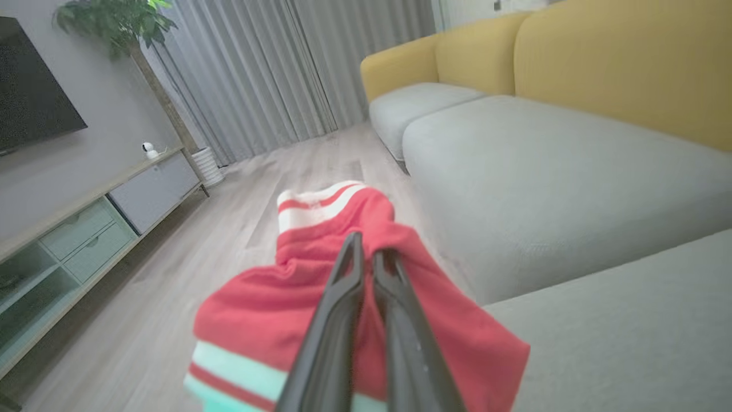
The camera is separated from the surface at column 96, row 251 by 146 cm.
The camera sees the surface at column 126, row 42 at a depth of 226 cm.
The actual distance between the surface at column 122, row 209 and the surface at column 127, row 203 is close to 6 cm.
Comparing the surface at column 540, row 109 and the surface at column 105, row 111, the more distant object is the surface at column 105, row 111.
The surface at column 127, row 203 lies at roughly 172 cm from the camera.
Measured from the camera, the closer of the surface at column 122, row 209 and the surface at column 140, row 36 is the surface at column 122, row 209.
